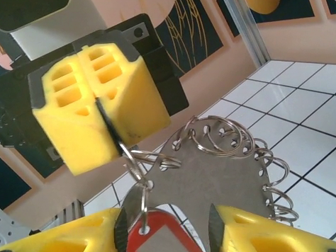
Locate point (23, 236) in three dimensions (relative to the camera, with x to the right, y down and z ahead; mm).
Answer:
(-243, 185, 466)

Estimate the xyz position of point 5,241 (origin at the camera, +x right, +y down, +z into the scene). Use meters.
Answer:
(-0.255, 0.182, 0.435)

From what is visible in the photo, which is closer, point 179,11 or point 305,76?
point 305,76

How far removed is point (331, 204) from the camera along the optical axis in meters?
0.398

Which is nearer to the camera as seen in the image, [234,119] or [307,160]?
[307,160]

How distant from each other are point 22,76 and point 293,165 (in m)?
0.460

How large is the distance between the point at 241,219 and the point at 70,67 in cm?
10.2

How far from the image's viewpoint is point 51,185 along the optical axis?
787mm

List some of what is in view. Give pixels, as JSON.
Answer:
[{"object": "keyring", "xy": [135, 154]}]

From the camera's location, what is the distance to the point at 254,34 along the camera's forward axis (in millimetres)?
858

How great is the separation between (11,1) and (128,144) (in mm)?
102

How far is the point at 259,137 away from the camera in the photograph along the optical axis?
1.974 feet

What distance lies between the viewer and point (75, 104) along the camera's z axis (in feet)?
0.353

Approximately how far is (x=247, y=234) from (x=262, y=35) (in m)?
0.879

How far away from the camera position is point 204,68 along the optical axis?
0.857 metres

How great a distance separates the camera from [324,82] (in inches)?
24.60

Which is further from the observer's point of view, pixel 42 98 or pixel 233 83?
pixel 233 83

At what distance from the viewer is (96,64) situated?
5.03 inches
